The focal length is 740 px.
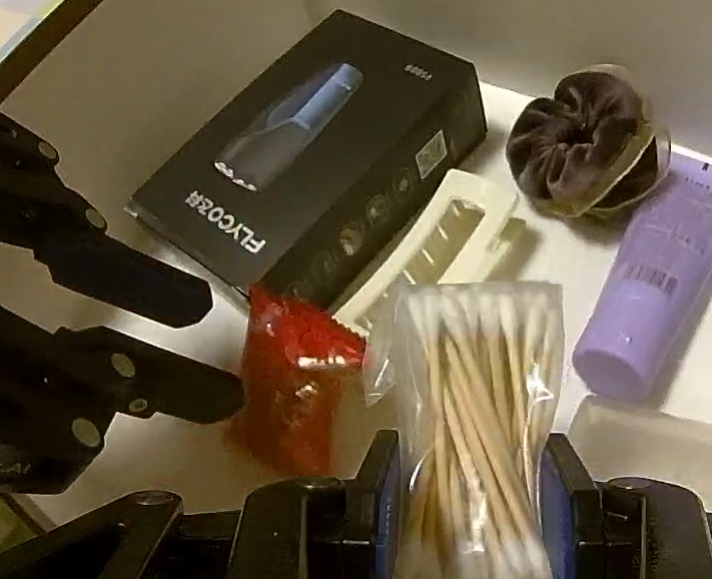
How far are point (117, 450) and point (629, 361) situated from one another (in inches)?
7.69

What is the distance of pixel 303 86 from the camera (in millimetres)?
299

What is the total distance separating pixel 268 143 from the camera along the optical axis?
28.6cm

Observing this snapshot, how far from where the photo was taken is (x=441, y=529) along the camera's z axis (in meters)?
0.131

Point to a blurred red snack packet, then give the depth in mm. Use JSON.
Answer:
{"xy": [297, 380], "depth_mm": 230}

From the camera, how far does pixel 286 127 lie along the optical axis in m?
0.288

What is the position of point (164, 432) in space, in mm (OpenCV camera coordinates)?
(-76, 55, 284)

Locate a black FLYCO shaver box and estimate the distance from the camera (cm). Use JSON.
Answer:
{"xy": [311, 159], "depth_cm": 27.6}

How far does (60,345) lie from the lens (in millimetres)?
159

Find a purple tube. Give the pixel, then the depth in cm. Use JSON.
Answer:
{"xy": [666, 273], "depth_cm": 24.1}

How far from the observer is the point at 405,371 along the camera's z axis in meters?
0.146

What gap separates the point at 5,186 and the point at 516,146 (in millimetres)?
187

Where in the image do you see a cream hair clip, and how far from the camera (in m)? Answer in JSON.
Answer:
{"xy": [453, 230], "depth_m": 0.275}

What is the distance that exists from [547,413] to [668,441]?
0.105 m

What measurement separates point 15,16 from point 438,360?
490 millimetres

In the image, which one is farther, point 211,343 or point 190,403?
point 211,343

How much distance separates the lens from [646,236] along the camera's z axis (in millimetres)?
253

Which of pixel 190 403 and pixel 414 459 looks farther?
pixel 190 403

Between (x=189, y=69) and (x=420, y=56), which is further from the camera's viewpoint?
(x=189, y=69)

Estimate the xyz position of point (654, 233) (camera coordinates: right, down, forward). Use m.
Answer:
(0.106, -0.020, 0.253)

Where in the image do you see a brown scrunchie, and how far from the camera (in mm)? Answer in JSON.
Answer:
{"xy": [588, 154], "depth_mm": 256}

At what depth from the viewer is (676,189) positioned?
26.7 centimetres
